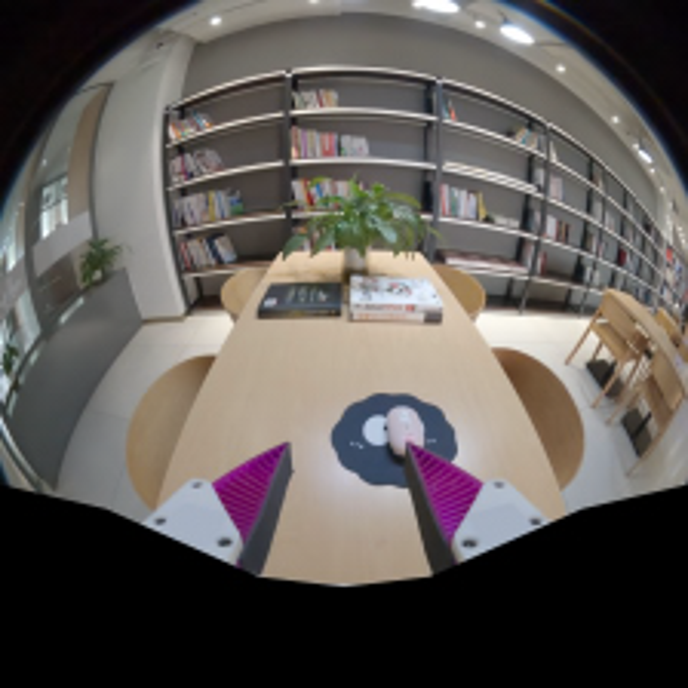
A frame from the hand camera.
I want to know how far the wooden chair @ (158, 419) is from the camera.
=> 52.9 cm
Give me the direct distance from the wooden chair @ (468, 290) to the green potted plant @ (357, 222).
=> 60.5 cm
